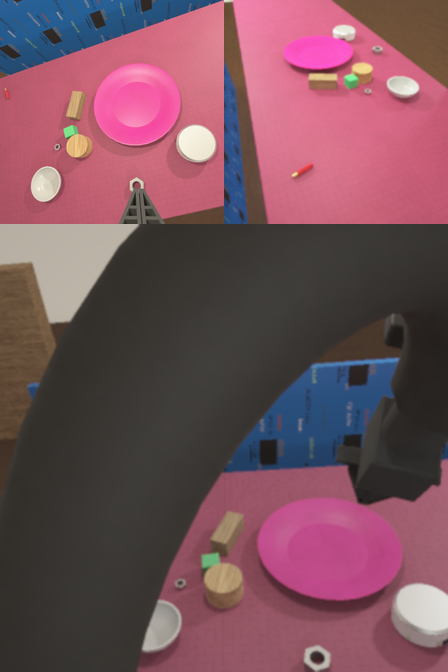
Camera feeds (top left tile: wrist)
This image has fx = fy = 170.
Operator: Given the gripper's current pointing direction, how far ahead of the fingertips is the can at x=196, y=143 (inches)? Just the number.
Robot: 8.7
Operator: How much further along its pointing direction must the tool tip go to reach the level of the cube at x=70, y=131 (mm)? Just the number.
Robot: 293
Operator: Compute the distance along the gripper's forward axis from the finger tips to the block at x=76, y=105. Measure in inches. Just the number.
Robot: 12.9
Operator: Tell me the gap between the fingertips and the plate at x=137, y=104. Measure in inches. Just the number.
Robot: 12.9
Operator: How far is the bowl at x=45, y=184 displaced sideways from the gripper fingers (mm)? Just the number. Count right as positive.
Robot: -229
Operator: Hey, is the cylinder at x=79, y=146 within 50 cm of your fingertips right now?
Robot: Yep
